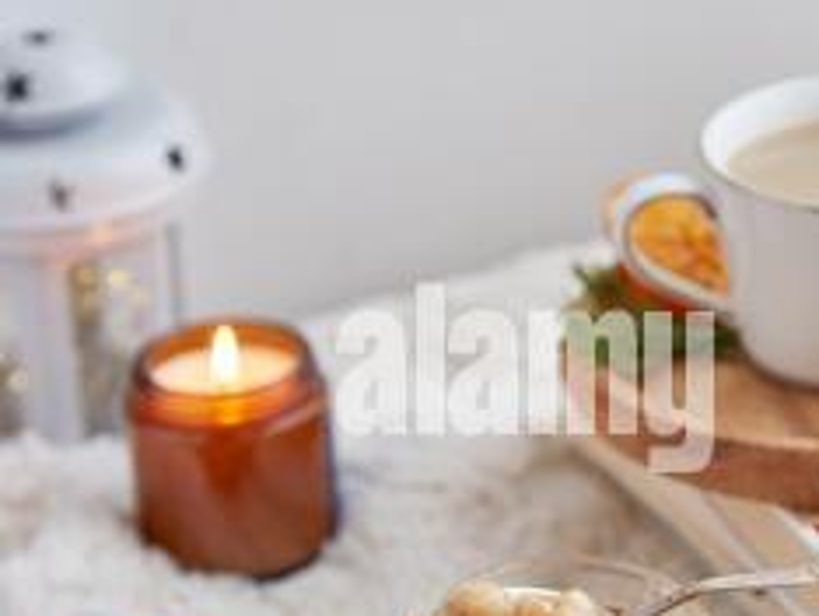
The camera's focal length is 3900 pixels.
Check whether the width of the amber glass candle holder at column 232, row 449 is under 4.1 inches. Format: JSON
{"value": true}
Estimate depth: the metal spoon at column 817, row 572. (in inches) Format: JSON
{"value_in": 38.3}
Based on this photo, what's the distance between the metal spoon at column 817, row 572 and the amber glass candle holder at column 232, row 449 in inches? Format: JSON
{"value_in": 8.9}
